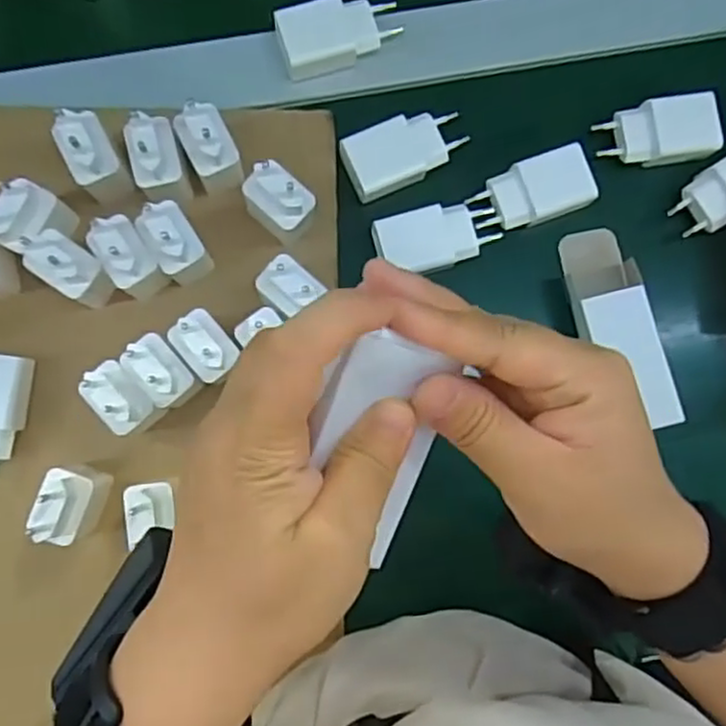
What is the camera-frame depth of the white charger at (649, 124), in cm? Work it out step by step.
Edge pixels: (596, 153), (722, 132)
Physical size across the line of sight: about 8.6 cm
Apparent size = sqrt((722 - 596)^2 + (153 - 132)^2) = 128 px
Focal length: about 700 px
Distance = focal length * physical size / apparent size = 700 * 8.6 / 128 = 47.0 cm
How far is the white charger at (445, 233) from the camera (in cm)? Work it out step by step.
Edge pixels: (374, 244), (494, 211)
Physical size across the line of sight: about 8.0 cm
Apparent size = sqrt((494 - 374)^2 + (244 - 211)^2) = 124 px
Distance = focal length * physical size / apparent size = 700 * 8.0 / 124 = 45.2 cm
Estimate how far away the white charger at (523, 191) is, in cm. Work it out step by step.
Edge pixels: (464, 203), (586, 158)
Physical size across the line of sight: about 8.4 cm
Apparent size = sqrt((586 - 464)^2 + (203 - 158)^2) = 130 px
Distance = focal length * physical size / apparent size = 700 * 8.4 / 130 = 45.2 cm
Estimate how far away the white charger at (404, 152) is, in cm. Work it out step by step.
Edge pixels: (342, 163), (458, 113)
Physical size across the line of sight: about 8.2 cm
Apparent size = sqrt((458 - 342)^2 + (163 - 113)^2) = 126 px
Distance = focal length * physical size / apparent size = 700 * 8.2 / 126 = 45.6 cm
